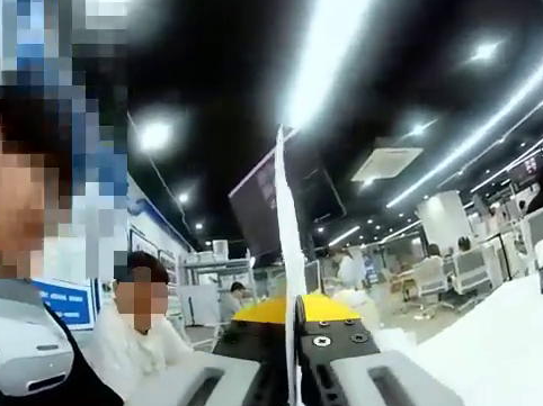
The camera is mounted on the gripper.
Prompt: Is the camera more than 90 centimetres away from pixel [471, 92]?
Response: Yes.

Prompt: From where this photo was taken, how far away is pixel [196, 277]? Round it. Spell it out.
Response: Four hundred eighty-one centimetres.

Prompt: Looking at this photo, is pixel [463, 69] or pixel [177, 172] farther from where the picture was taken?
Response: Pixel [177, 172].

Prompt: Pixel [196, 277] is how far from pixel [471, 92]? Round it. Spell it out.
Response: Six hundred four centimetres.

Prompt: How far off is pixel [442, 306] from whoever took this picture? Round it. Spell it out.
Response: Two hundred sixty-two centimetres.

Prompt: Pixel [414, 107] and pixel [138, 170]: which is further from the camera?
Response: Pixel [138, 170].

